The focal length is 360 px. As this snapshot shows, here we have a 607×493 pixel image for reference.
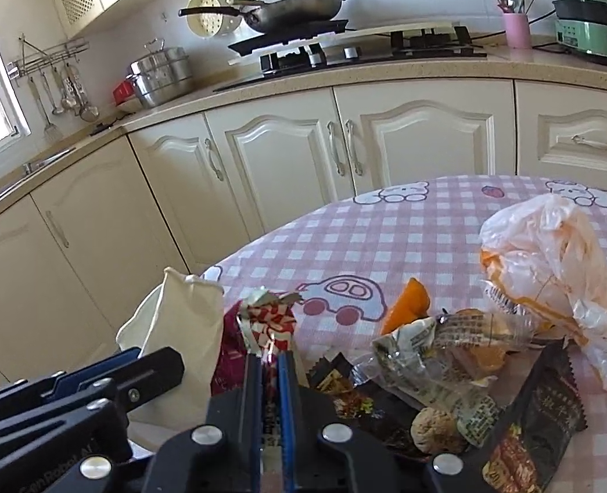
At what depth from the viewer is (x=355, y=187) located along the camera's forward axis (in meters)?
0.895

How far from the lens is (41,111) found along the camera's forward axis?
126.8 centimetres

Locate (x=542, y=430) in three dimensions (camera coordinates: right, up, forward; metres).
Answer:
(0.108, -0.076, 0.116)

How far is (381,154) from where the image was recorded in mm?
806

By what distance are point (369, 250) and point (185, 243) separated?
3.995 feet

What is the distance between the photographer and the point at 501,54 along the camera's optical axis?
0.663 metres

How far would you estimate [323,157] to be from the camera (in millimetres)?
881

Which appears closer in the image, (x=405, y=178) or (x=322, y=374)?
(x=322, y=374)

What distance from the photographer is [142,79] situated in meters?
1.312

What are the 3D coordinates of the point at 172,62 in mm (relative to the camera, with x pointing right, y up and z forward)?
(-536, 803, 1317)

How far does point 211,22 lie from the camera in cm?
133.0

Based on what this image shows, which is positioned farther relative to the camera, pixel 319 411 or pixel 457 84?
pixel 457 84

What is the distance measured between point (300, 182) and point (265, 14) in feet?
1.704

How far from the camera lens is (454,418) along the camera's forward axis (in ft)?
0.426

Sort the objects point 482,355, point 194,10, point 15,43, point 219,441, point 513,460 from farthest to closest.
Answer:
point 15,43, point 194,10, point 482,355, point 513,460, point 219,441

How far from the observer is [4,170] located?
1.148 m

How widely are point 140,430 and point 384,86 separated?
75.3cm

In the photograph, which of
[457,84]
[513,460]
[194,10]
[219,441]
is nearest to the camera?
[219,441]

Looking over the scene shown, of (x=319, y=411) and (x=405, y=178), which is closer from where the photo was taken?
(x=319, y=411)

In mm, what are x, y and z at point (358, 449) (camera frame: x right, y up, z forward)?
(14, -46, 73)

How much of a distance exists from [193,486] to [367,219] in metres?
0.283

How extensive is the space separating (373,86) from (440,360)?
69.5cm

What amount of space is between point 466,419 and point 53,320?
120.4cm
